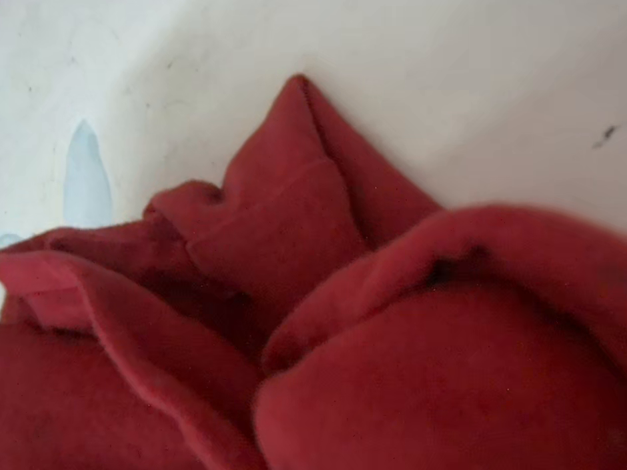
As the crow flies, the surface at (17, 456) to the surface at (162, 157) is 9.9 cm.
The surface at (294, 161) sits 10.8 cm from the camera.
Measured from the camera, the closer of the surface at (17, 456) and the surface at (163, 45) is the surface at (17, 456).
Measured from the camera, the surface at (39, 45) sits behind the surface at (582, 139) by 11.2 cm.
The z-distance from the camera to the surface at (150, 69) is 16.3 cm.
